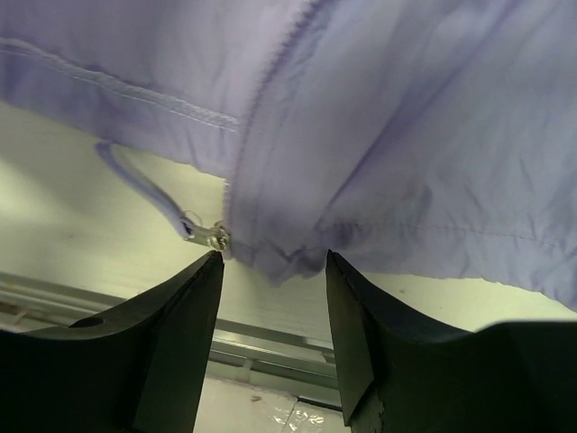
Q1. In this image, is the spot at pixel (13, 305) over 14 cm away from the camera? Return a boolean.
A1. true

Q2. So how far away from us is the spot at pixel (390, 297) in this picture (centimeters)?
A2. 9.8 cm

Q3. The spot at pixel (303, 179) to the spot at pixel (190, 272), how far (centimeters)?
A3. 5.7 cm

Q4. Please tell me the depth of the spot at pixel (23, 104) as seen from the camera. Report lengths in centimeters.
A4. 15.0 cm

